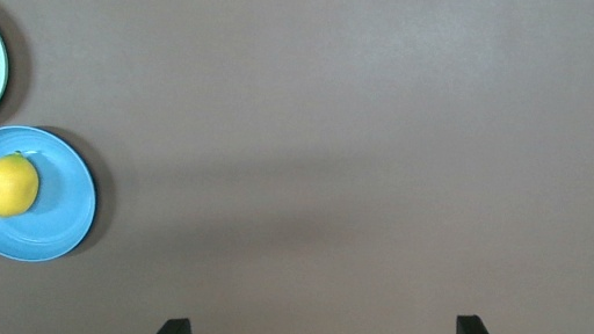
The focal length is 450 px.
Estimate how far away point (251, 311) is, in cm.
68.9
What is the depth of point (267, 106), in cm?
63.3
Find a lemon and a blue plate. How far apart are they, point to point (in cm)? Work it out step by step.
Lemon: pixel (7, 186), depth ≈ 59.8 cm
Blue plate: pixel (63, 216), depth ≈ 65.7 cm
Gap in the image plane ≈ 6.1 cm
Depth gap = 65.7 - 59.8 = 5.9 cm
Total distance = sqrt(gap in the image plane^2 + depth gap^2) = sqrt(6.1^2 + 5.9^2) = 8.5 cm
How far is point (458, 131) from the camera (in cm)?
63.5
